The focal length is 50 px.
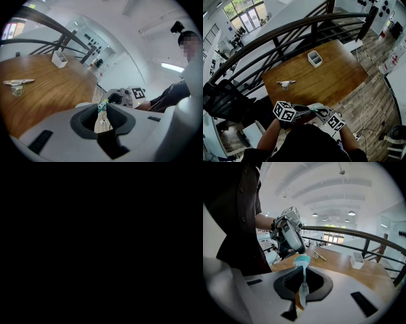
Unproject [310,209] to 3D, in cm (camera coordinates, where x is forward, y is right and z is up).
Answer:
(496.0, 62.7, 378.5)

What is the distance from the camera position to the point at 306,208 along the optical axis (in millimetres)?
4720

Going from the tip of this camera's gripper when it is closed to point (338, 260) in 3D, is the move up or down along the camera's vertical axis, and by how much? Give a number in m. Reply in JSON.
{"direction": "down", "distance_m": 0.119}

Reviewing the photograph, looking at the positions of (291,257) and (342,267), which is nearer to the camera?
(342,267)

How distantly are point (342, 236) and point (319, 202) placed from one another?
4.794 metres

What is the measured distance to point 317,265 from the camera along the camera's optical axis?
0.330 meters

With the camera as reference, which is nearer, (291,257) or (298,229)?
(298,229)

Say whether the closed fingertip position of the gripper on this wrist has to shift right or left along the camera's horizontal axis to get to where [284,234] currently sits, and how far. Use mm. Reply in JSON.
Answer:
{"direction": "left", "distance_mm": 51}

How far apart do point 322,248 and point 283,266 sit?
49.9cm

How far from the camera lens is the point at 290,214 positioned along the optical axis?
0.507ft

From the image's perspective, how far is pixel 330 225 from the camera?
579.5 cm

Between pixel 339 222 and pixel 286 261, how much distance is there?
6.872 meters

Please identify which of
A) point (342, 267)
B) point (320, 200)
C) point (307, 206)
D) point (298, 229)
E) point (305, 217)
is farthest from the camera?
point (305, 217)

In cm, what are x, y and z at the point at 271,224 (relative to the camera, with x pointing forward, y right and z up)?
(19.6, -16.0, 8.1)

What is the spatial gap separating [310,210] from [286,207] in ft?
9.265

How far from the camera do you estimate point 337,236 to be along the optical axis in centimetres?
549.9

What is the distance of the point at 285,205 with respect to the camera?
3.628m

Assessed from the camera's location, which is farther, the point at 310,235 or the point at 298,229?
the point at 310,235

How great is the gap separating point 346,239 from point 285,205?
24.374 ft

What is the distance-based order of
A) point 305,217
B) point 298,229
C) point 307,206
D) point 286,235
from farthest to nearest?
point 305,217, point 307,206, point 298,229, point 286,235

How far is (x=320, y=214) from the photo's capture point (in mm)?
5398

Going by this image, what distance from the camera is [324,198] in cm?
293.7

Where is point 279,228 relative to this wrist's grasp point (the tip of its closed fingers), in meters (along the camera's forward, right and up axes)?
(0.062, -0.090, 0.103)

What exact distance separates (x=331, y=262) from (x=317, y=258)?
0.406 feet

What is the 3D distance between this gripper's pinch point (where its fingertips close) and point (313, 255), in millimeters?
368

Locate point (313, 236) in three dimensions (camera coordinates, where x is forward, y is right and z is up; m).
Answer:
(6.355, 1.193, 0.683)

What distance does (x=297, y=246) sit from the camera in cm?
11.4
